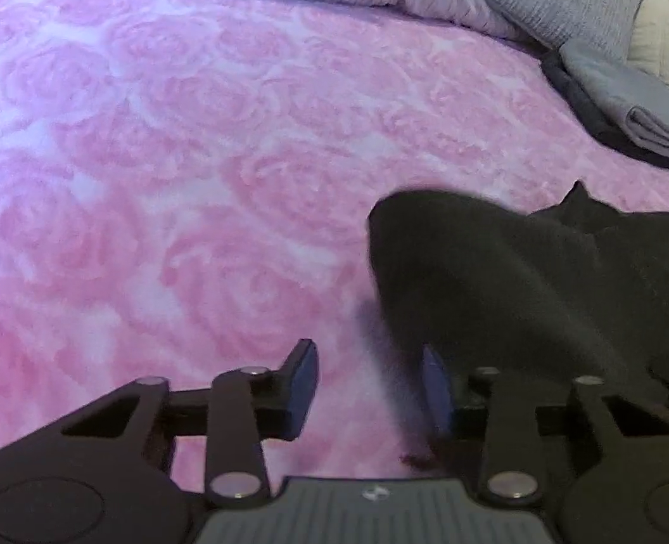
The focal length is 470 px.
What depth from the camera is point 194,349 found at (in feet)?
0.737

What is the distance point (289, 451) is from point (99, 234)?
16.1cm

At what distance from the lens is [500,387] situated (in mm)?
94

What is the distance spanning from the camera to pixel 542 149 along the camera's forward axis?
1.758 ft

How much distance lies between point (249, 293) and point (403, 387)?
9.6cm

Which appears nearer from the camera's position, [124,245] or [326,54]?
[124,245]

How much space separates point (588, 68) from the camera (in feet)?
2.334

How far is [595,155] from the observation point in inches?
23.29

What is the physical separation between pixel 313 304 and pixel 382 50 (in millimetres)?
455

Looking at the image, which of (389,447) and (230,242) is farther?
(230,242)

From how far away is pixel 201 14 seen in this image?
50.7cm

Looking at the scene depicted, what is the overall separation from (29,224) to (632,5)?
124.9cm

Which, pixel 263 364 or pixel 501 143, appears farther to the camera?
pixel 501 143

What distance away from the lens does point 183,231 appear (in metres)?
0.276

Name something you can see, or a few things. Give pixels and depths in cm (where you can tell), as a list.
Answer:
- pants (548,278)
- pink rose blanket (104,151): 30.3 cm

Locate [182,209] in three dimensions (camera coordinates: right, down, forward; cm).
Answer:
(-9.6, -3.8, 28.8)

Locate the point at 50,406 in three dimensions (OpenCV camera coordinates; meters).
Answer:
(-0.127, 0.060, 0.180)

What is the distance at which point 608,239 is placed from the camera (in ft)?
1.143
